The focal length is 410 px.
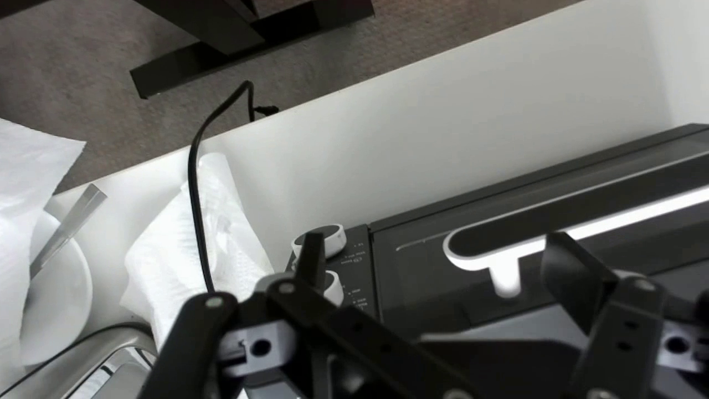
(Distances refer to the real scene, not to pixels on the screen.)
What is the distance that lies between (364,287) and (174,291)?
22.2 centimetres

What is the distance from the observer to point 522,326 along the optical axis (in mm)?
184

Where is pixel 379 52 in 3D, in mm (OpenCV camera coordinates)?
(62, -415, 1129)

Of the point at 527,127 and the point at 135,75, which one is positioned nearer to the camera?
the point at 527,127

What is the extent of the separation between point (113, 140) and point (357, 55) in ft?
2.445

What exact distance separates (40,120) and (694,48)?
1.460 meters

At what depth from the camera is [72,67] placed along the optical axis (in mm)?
1140

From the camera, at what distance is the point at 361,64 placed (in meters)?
1.134

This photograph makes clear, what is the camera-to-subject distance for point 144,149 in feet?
3.881

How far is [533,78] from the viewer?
1.226 feet

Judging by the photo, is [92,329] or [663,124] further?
[92,329]

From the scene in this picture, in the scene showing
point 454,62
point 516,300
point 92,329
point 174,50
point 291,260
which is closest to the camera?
point 516,300

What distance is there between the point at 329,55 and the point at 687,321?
3.688 feet

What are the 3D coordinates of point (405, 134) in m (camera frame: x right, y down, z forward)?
(0.046, -0.064, 0.386)

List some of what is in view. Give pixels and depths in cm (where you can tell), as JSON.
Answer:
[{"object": "handle", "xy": [523, 250], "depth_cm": 18.0}, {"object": "black cord", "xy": [195, 183]}]

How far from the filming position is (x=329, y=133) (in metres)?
0.386

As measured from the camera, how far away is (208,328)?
97 mm

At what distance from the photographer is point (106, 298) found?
0.406 metres
